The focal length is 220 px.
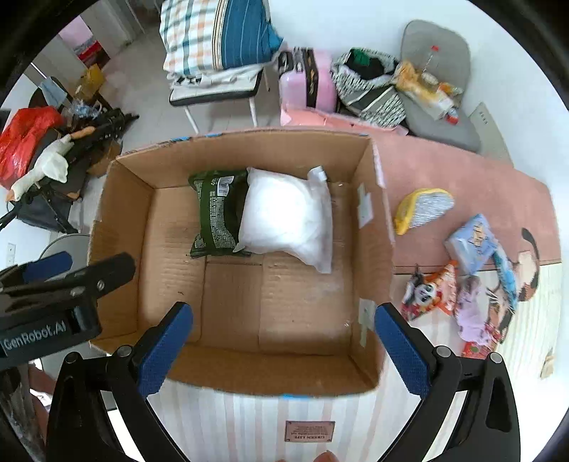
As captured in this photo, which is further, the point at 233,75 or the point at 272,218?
the point at 233,75

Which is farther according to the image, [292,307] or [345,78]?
[345,78]

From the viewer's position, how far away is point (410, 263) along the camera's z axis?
272mm

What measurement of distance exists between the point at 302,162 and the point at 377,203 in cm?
11.0

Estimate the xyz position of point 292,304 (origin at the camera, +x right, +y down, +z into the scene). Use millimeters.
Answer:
(14, 82, 272)

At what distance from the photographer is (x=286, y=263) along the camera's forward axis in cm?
28.3

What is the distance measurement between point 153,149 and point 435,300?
41.1cm

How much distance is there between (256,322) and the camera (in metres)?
0.268

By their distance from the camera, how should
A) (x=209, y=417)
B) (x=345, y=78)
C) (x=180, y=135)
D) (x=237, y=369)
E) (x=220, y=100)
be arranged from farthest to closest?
(x=180, y=135) > (x=220, y=100) > (x=345, y=78) > (x=209, y=417) > (x=237, y=369)

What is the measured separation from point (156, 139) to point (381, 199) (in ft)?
5.185

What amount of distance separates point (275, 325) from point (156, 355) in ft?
0.691

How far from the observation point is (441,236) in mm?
276

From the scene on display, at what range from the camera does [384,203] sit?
0.591 feet

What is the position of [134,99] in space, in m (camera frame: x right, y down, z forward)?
(-1.400, -1.344, 1.402)

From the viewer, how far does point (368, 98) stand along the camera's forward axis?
70.0 centimetres

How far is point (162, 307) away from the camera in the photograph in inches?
10.91

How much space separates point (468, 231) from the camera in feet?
0.797

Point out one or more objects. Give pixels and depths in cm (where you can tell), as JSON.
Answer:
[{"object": "yellow pouch", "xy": [423, 210], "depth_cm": 25.4}, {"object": "pink cloth", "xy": [444, 170], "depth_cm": 29.6}, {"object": "white soft bag", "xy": [288, 220], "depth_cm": 23.1}, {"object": "green packet", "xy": [215, 213], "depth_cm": 24.9}, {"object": "blue packet", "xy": [471, 245]}, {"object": "purple packet", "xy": [473, 313]}]
